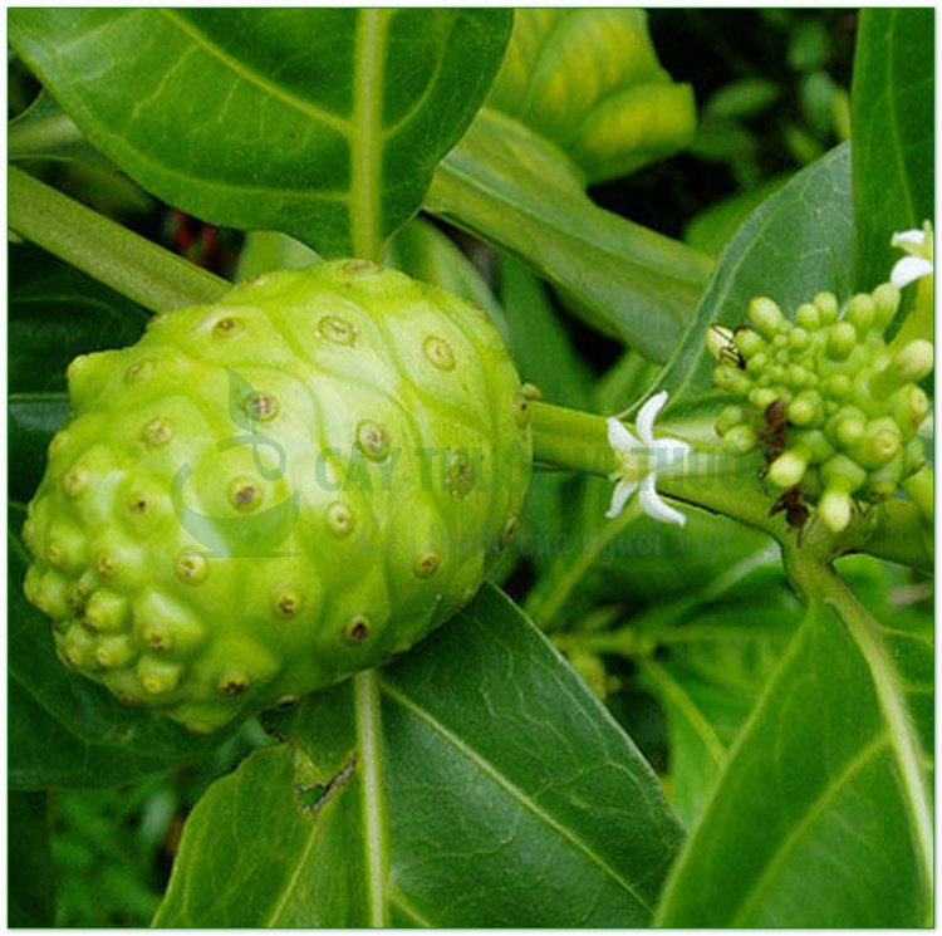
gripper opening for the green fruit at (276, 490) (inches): 2.0
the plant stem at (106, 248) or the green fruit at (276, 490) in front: green fruit
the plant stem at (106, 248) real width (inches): 0.3
